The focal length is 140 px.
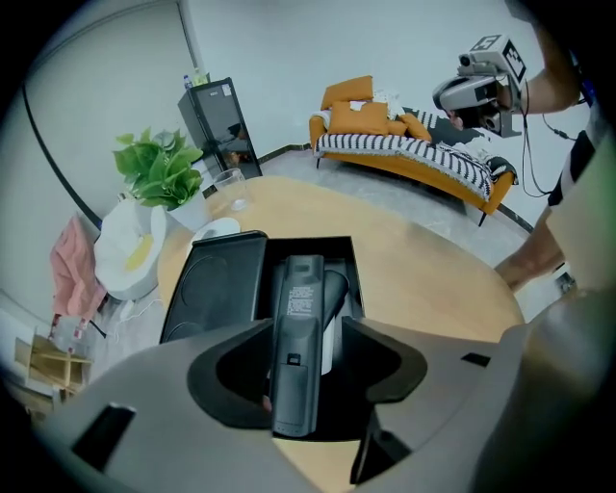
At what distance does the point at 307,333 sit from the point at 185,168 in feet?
1.23

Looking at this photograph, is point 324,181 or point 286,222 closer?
point 286,222

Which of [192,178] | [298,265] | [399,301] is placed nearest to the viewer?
[298,265]

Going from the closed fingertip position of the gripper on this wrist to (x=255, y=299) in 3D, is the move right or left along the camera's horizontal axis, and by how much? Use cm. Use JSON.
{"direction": "left", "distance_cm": 6.5}

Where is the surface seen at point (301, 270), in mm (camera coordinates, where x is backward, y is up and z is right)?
(-167, -24, -5)

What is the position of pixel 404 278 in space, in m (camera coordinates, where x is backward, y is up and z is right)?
(-0.215, -0.049, 0.165)

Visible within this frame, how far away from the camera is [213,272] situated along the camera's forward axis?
7.23 inches

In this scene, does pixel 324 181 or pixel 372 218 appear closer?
pixel 372 218

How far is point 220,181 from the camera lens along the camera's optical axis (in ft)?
1.05

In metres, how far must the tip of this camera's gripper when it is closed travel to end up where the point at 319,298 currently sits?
0.04

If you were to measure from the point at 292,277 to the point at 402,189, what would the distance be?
143.4 centimetres

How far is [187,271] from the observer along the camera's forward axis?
18.8cm

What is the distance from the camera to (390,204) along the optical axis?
1015 mm

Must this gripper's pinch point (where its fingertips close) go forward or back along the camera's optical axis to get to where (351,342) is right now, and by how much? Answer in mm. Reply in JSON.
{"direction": "back", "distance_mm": 31}

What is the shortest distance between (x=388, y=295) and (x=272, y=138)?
7.713ft

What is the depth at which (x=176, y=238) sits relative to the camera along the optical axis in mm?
361

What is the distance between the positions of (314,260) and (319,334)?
0.270ft

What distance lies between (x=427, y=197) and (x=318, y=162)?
1.17m

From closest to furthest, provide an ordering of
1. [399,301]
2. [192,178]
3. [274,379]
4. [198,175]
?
[274,379] < [399,301] < [192,178] < [198,175]

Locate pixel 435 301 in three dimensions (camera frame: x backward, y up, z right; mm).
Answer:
(-182, -84, 208)

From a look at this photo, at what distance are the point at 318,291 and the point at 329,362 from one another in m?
0.09

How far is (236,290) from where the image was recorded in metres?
0.17

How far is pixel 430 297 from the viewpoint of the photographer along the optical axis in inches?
7.39

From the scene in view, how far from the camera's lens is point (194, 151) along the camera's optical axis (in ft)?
0.82

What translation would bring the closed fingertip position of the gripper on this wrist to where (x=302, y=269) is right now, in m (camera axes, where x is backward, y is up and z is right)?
(-0.058, 0.031, -0.012)

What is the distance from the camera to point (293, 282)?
0.530ft

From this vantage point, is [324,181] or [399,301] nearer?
[399,301]
